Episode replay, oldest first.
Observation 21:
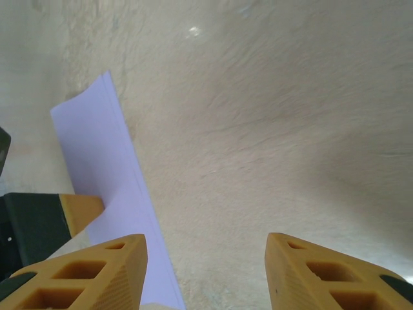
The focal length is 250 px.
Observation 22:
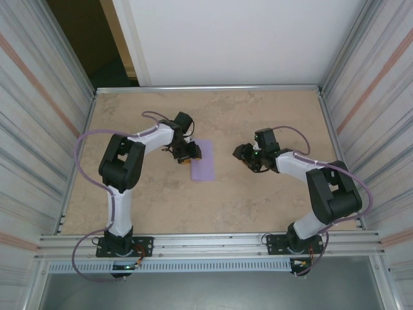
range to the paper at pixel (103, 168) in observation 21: 24 centimeters
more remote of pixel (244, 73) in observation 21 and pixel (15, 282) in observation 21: pixel (244, 73) in observation 21
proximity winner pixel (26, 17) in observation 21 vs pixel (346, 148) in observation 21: pixel (346, 148) in observation 21
